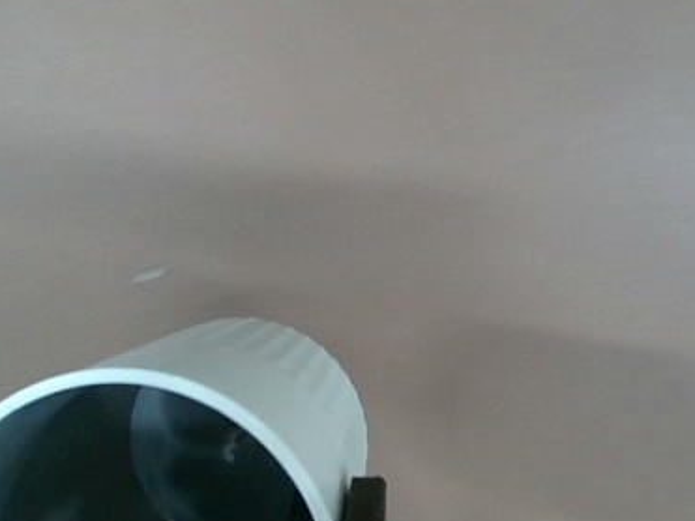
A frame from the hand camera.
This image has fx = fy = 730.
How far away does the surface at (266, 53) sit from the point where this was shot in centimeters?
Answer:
29.7
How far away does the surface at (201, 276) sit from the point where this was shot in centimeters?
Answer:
31.3
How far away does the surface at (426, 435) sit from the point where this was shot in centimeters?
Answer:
29.8
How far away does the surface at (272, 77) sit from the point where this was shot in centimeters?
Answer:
29.7
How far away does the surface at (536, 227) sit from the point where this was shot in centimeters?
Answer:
28.1
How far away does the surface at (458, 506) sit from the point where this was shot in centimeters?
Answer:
29.9
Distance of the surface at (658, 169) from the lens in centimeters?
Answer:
26.8
